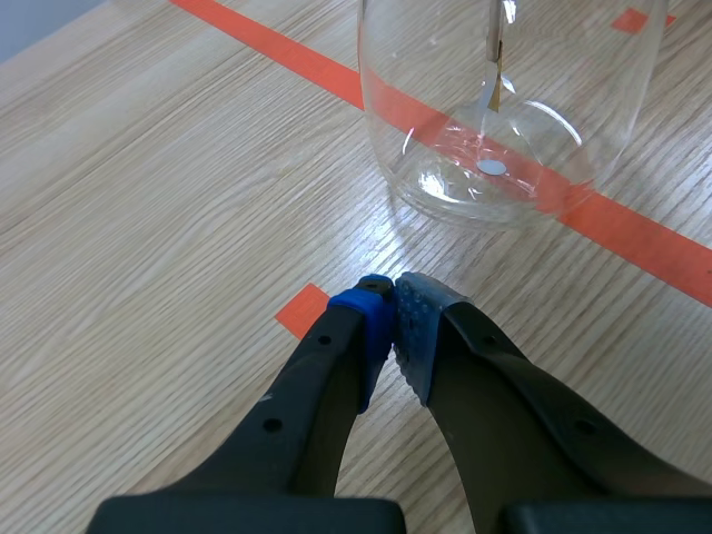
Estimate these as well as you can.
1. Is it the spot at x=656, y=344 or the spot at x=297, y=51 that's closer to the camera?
the spot at x=656, y=344
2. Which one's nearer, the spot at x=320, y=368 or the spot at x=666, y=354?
the spot at x=320, y=368
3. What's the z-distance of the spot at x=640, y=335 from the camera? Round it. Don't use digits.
five inches
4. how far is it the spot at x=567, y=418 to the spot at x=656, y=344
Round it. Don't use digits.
three inches
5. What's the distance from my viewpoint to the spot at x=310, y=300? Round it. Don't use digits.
seven inches
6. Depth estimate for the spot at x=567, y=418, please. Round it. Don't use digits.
three inches
